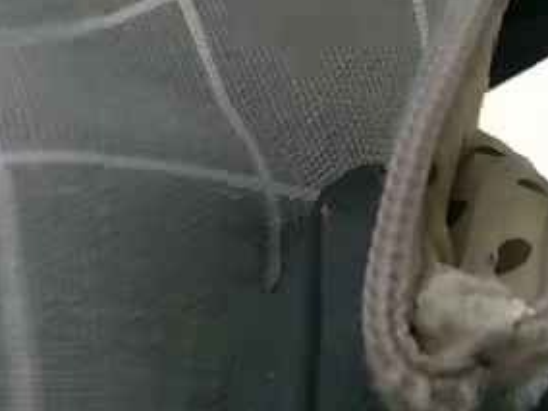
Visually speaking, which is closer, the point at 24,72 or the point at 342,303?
the point at 342,303

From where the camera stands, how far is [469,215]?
0.072 metres

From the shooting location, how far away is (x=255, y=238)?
0.102 metres

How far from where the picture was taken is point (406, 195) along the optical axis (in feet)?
0.214

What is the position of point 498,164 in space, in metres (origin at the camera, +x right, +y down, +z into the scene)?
(0.023, -0.004, 0.076)

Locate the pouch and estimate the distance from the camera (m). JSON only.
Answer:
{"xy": [120, 118], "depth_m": 0.105}

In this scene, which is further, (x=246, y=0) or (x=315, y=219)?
(x=246, y=0)

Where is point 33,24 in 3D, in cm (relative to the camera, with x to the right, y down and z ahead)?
(-3.5, -2.7, 11.3)

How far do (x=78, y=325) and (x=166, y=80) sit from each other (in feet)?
0.133

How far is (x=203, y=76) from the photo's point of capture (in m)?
0.109

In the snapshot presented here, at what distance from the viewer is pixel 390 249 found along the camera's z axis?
63 mm

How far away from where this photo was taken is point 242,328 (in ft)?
0.219

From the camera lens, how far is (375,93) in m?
0.104

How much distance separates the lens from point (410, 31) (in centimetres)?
10.2

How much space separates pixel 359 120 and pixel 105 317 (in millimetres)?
43
